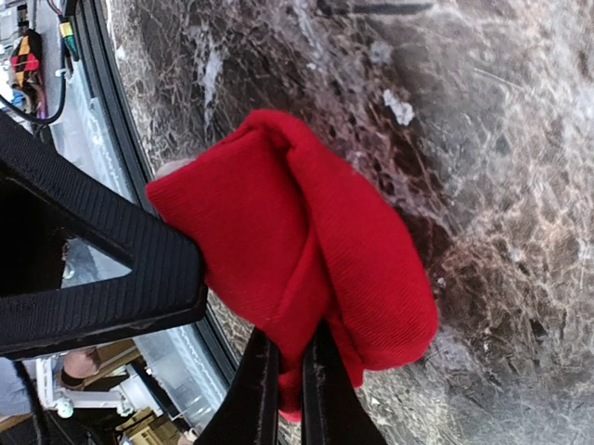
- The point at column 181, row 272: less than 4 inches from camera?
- Yes
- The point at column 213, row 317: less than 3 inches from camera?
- No
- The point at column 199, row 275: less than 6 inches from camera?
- Yes
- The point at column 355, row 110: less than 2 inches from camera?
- No
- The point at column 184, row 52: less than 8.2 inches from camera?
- Yes
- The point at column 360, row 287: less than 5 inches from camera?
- Yes
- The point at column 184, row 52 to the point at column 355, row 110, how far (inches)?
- Approx. 2.9 inches
